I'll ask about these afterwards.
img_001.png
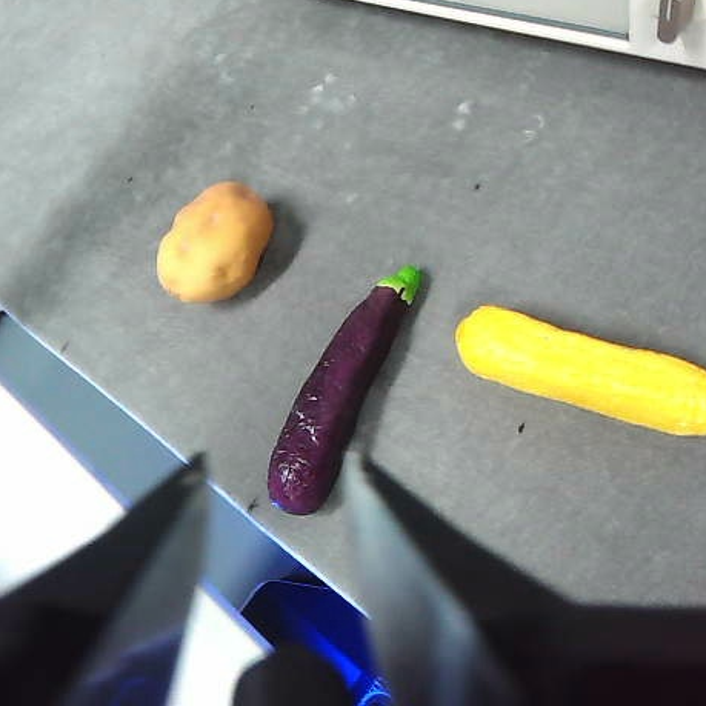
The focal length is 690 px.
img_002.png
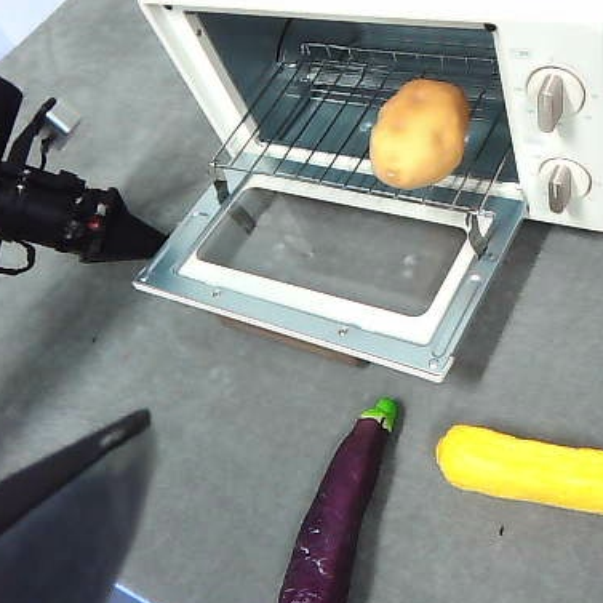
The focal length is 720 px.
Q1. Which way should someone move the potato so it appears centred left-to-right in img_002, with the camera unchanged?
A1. Left.

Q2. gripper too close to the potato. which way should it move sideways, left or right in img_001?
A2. Right.

